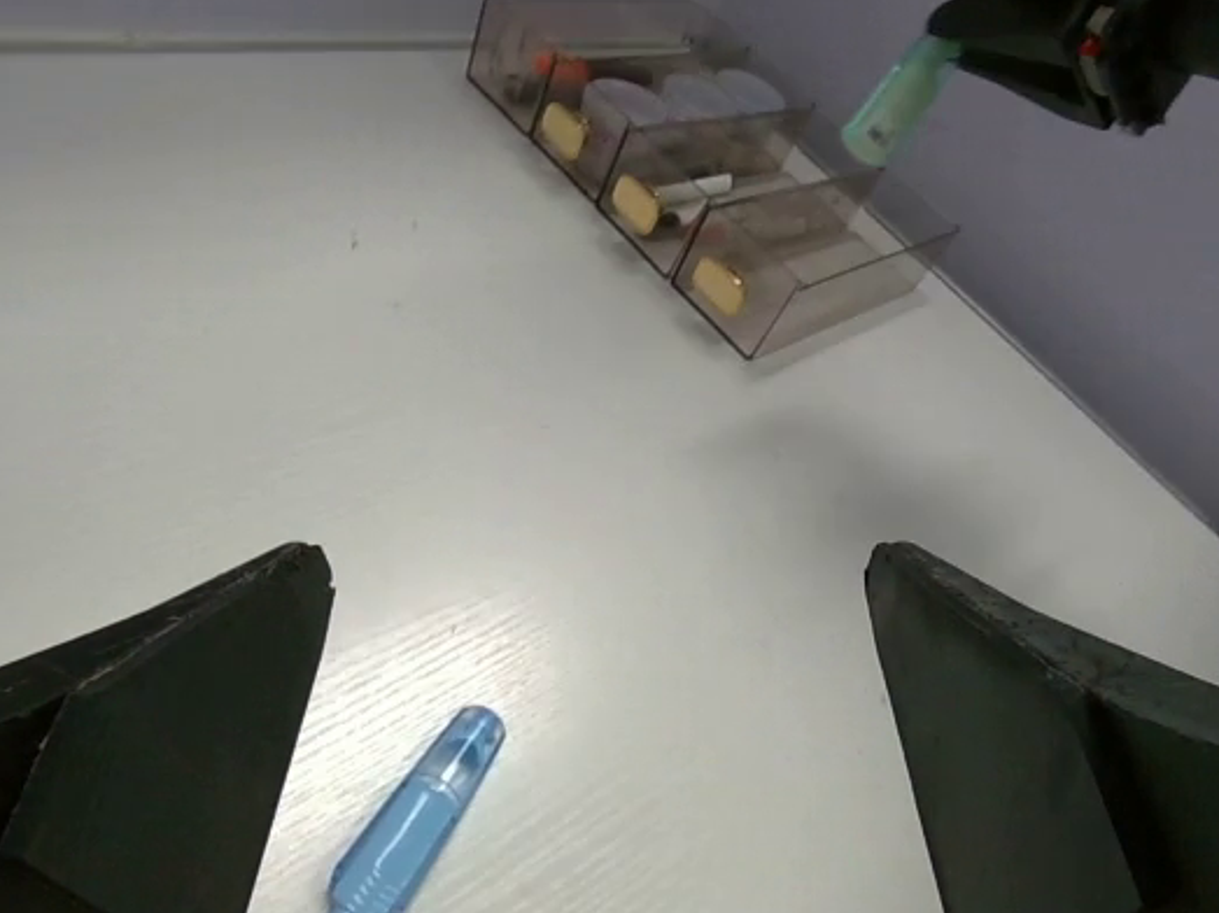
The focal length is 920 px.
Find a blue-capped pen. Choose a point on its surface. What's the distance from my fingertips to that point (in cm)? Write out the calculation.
Where the fingertips would meet: at (595, 559), depth ≈ 14.9 cm
Blue-capped pen: at (383, 867), depth ≈ 29.7 cm
Ahead = object depth - fingertip depth = 29.7 - 14.9 = 14.8 cm
Right of the fingertips ≈ -7.5 cm
Down from the fingertips ≈ 11.7 cm
Total distance = √(ahead² + right² + down²) = √(14.8² + (-7.5)² + 11.7²) = 20.3 cm
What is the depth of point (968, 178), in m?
0.763
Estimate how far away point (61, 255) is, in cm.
42.5
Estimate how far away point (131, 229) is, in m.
0.451
